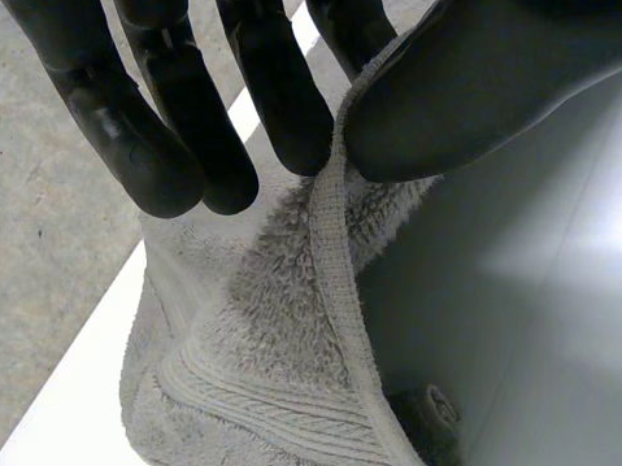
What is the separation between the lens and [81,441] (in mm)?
409

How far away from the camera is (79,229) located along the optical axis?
1.961ft

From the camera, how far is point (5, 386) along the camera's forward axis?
571 millimetres

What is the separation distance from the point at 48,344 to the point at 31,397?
6.2 cm

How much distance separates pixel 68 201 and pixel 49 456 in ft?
0.914

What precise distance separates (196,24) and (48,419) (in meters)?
0.492

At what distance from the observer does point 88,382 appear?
48.1 cm

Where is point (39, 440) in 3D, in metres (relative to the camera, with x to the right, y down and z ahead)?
(-0.259, 0.199, 0.488)

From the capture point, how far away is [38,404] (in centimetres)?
55.6

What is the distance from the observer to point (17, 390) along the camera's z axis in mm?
577

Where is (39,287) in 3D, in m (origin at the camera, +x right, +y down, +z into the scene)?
(-0.311, 0.062, 0.581)

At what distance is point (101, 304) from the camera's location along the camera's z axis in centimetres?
59.9

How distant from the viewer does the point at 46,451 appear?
0.456 m

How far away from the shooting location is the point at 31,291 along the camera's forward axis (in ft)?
1.893

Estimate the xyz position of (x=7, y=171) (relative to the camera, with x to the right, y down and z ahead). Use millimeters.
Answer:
(-335, -67, 555)
